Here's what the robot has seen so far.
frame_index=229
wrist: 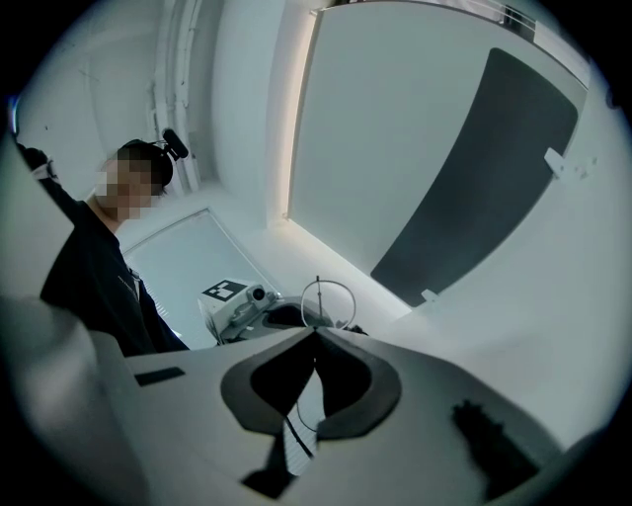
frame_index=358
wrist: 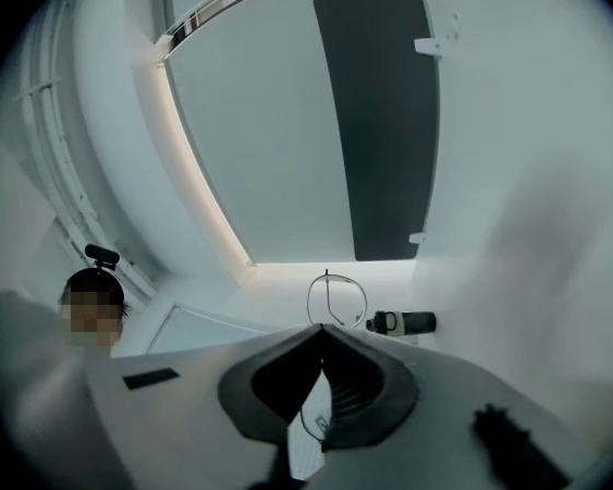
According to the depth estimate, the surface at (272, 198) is 70.9 cm from the camera.
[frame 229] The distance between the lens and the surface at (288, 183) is 90.9 cm.
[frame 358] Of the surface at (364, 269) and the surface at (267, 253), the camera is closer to the surface at (364, 269).
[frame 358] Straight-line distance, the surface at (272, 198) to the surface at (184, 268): 106.8 cm.
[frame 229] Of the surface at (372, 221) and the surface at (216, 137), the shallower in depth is the surface at (372, 221).
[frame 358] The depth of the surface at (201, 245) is 87.0 cm.
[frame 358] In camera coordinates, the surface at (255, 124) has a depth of 51.0 cm.
